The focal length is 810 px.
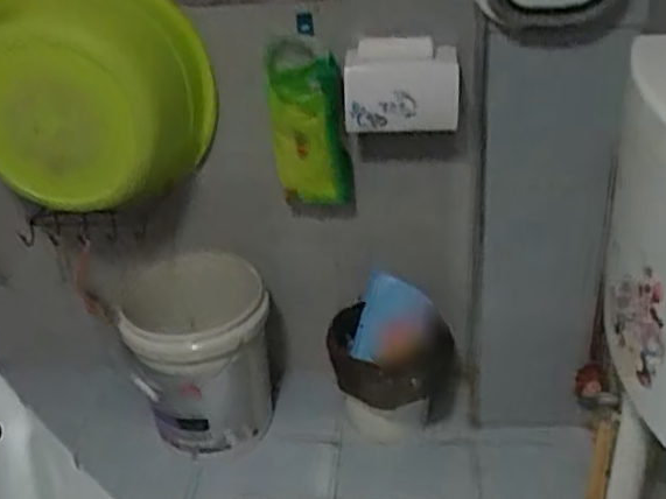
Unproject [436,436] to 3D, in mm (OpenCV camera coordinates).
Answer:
(247, 446, 1925)

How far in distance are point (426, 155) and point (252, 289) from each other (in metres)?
0.50

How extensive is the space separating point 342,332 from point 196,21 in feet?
2.42

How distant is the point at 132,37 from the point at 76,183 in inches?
11.47

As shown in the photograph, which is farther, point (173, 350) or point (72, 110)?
point (173, 350)

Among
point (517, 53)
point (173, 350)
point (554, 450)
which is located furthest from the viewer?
point (554, 450)

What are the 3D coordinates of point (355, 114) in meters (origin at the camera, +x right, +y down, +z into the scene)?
(0.043, -0.260, 1.559)

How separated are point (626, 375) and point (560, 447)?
2.564 feet

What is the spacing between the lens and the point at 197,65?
1514mm

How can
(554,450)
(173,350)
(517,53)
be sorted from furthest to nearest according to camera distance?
(554,450) > (173,350) > (517,53)

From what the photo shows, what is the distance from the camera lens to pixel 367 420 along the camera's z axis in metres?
1.90

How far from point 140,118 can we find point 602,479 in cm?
110.1

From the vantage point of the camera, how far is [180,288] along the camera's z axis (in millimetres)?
1895

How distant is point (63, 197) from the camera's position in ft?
4.86

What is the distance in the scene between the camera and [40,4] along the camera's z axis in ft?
5.13

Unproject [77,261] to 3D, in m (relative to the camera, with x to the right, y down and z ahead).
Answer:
(-0.540, 0.026, 1.693)

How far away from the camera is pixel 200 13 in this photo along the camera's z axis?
1.70 m

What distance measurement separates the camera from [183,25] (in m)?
1.57

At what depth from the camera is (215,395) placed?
174.3 cm

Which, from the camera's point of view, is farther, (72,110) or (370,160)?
(370,160)

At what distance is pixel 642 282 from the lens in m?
1.03

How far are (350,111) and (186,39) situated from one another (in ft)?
1.14

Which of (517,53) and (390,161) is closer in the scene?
(517,53)
